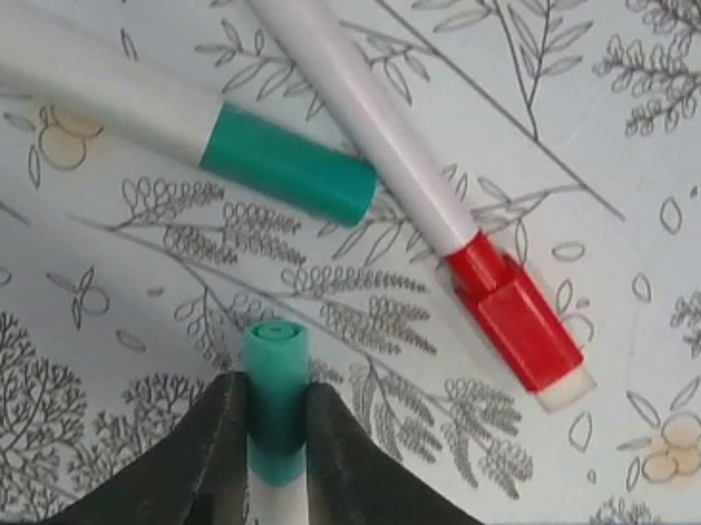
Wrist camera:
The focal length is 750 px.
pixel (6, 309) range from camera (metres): 0.142
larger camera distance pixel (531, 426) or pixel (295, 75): pixel (531, 426)
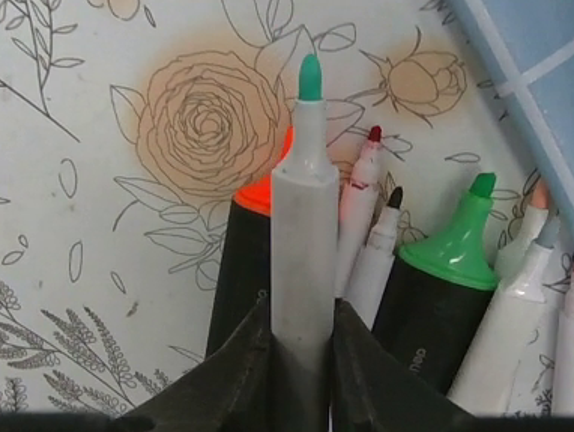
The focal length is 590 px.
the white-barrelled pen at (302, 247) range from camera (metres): 0.106
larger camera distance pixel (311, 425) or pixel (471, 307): pixel (471, 307)
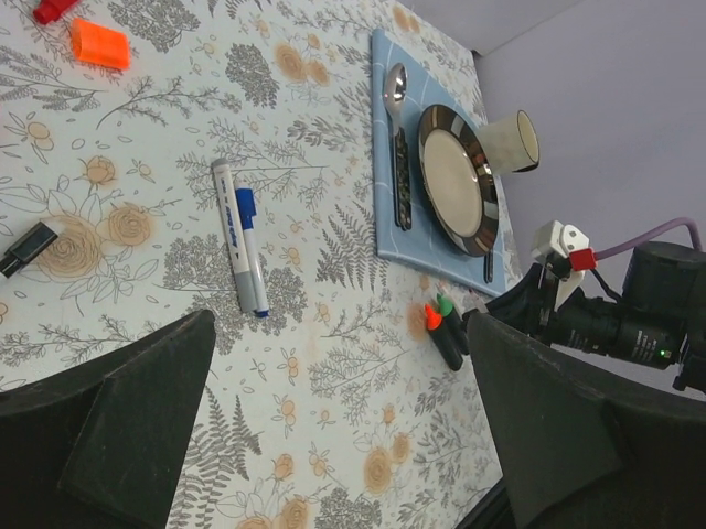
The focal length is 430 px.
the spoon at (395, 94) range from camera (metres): 0.537
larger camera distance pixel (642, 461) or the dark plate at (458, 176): dark plate at (458, 176)
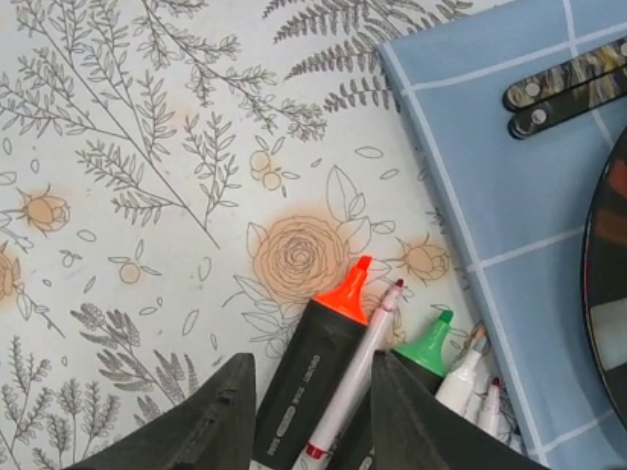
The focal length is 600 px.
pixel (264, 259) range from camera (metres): 0.269
